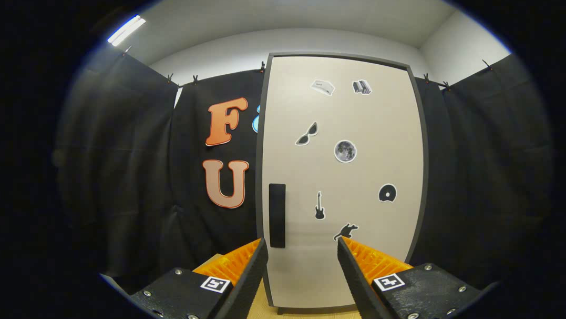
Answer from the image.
**Question:** quick q: the spot at (x=314, y=136) under 450 mm from the cam? Reply YES or NO.
**Answer:** YES.

**Question:** From the camera, how far is the spot at (x=240, y=111) in mm?
**Answer:** 841 mm.

**Question:** Is the spot at (x=222, y=185) less than 370 mm out from the lens? Reply YES or NO.
**Answer:** NO.

**Question:** does the camera sit more than 2000 mm from the spot at (x=192, y=120)
Reply YES or NO.
**Answer:** NO.

